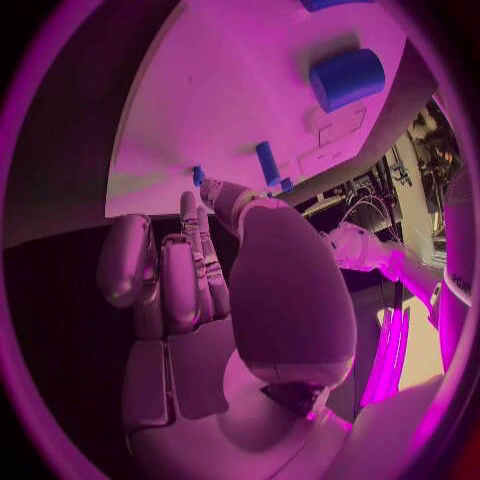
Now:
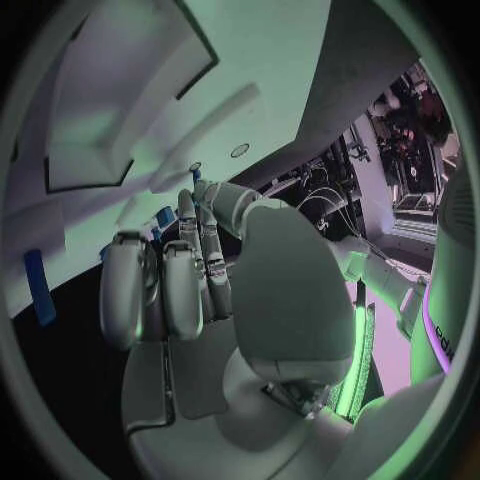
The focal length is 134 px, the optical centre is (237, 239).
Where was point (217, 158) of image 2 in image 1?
[326, 157]
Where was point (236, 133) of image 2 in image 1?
[339, 147]
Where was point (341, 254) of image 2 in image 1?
[382, 251]
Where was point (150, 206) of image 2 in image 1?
[285, 173]
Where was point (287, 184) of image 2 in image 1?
[332, 201]
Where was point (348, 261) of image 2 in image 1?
[388, 261]
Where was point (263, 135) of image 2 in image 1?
[345, 150]
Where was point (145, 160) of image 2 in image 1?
[312, 144]
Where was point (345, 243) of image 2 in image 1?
[385, 245]
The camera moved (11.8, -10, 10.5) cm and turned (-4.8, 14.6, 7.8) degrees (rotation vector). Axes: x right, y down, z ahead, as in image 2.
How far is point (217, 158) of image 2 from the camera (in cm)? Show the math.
Same point in image 1: (326, 157)
Lens distortion: too large to triangulate
Depth ≈ 12.8 cm
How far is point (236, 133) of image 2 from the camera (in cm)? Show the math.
Same point in image 1: (339, 147)
Lens distortion: too large to triangulate
Depth ≈ 10.4 cm
